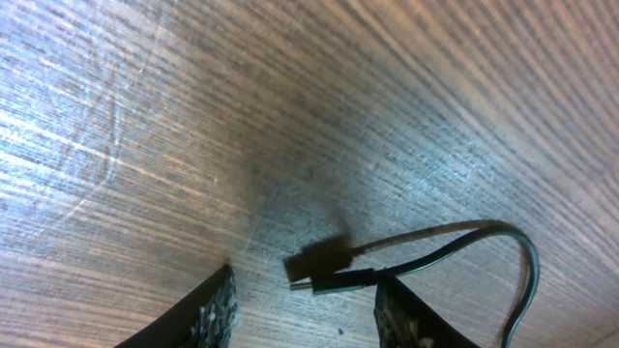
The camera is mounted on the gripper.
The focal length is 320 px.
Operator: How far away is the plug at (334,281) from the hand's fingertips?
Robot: Roughly 12 millimetres
